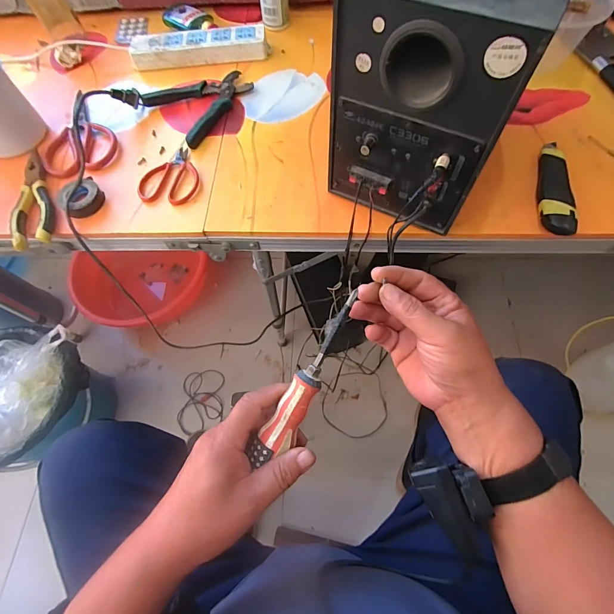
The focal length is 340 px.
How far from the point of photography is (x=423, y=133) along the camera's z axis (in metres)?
0.327

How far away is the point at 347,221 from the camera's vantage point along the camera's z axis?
1.448 ft

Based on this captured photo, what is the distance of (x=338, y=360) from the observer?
0.902 m

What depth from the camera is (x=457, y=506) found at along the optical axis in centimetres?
26.0

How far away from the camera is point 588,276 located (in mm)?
848

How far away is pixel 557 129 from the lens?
50.2cm

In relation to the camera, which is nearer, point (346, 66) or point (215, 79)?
point (346, 66)

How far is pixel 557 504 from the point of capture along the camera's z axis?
244mm

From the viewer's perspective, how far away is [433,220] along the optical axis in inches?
15.98

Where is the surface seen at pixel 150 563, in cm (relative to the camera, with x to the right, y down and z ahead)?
(-10.7, 17.5, 23.2)

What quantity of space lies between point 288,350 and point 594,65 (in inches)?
32.02

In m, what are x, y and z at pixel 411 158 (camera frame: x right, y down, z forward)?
(0.110, -0.156, 0.359)

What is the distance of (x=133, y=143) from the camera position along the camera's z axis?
0.522m

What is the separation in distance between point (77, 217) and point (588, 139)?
72.0 centimetres

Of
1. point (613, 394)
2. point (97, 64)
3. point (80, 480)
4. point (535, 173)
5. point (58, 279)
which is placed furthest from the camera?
point (58, 279)

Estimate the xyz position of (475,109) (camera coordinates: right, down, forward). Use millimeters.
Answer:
(144, -168, 289)

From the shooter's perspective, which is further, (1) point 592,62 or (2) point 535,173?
(1) point 592,62

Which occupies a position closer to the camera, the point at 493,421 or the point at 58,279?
the point at 493,421

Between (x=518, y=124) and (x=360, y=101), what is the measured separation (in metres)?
0.337

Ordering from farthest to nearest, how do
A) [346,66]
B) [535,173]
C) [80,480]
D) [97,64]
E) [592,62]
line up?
[97,64] > [592,62] > [535,173] > [80,480] > [346,66]

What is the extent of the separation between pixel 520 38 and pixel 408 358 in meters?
0.254

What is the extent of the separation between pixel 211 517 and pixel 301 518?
623mm

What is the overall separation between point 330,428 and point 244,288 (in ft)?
1.510
